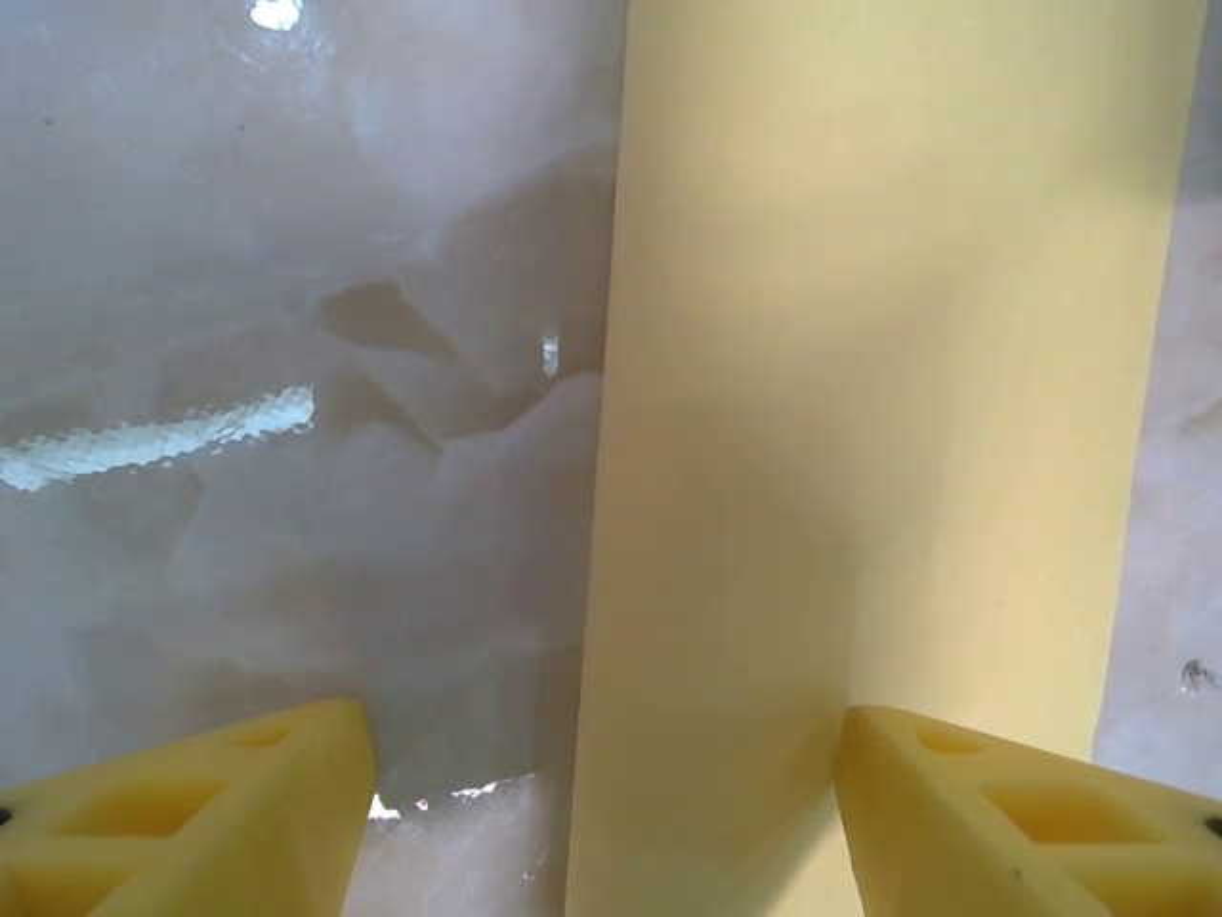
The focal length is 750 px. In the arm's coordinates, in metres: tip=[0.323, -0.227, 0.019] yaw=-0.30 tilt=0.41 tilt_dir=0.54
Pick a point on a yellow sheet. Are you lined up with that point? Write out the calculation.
Yellow sheet: pixel (898, 209)
Going straight down, the gripper lands at: (594, 721)
Gap right in the image ≈ 0.037 m
Gap up in the image ≈ 0.065 m
Image right, in the arm's axes = (cos(yaw), sin(yaw)) = (cos(-0.30), sin(-0.30)) = (0.955, -0.296)
Image up, in the arm's axes = (-sin(yaw), cos(yaw)) = (0.296, 0.955)
Move = gap right · image right + gap up · image up = 0.037 · (0.955, -0.296) + 0.065 · (0.296, 0.955) = (0.055, 0.051) m
New position = tip + move = (0.323, -0.227) + (0.055, 0.051) = (0.378, -0.176) m
Distance to move = √(0.055² + 0.051²) = 0.075 m
Lined up (within 0.02 m)? 0.075 ≥ 0.02, so no
